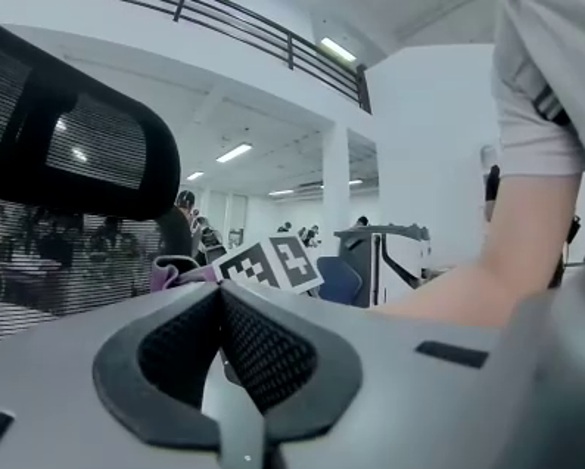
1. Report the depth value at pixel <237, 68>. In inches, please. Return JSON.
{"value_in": 59.9}
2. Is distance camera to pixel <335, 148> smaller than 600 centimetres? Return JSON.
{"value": true}
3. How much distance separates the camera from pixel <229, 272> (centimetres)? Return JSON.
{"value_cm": 21.4}
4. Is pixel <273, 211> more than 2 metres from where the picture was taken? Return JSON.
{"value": true}
